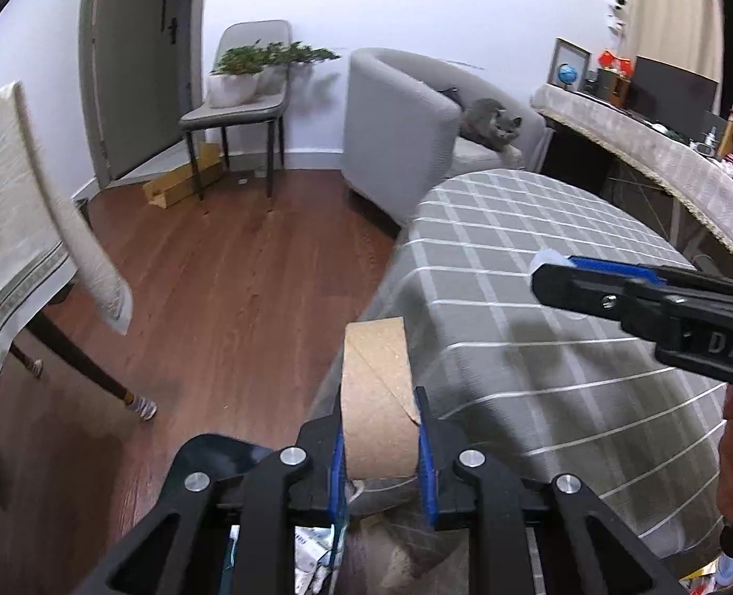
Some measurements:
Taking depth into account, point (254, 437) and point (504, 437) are 60.6cm apart.
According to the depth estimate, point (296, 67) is 124.1cm from the camera.
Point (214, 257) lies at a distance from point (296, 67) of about 100.2cm.
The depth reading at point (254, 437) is 61.0cm.
